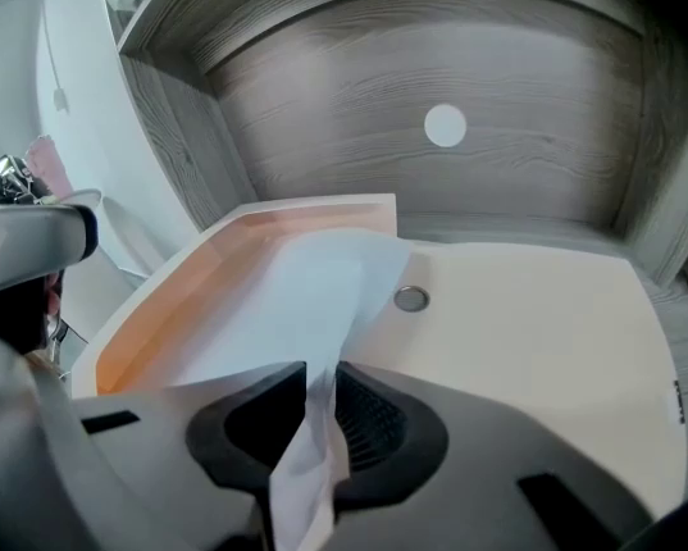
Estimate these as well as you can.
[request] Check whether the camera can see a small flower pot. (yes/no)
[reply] No.
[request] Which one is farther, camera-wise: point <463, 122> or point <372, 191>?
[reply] Point <372, 191>.
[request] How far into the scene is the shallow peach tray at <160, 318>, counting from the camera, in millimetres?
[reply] 141 mm.
